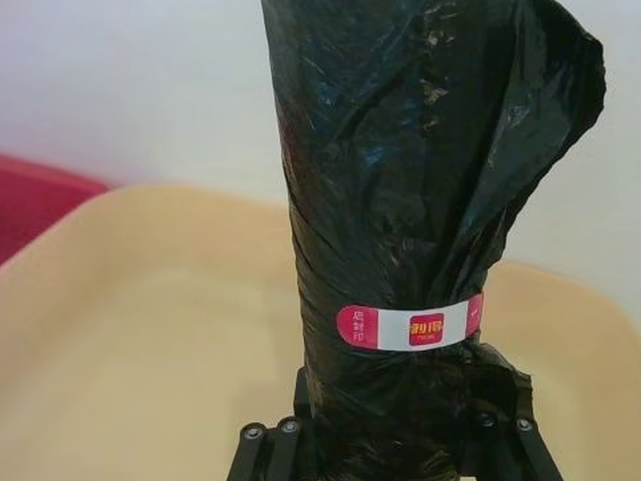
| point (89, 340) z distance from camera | 35.4 centimetres. |
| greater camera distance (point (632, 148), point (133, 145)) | Point (133, 145). |
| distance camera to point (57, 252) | 32.9 centimetres. |
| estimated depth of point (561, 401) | 34.0 centimetres. |
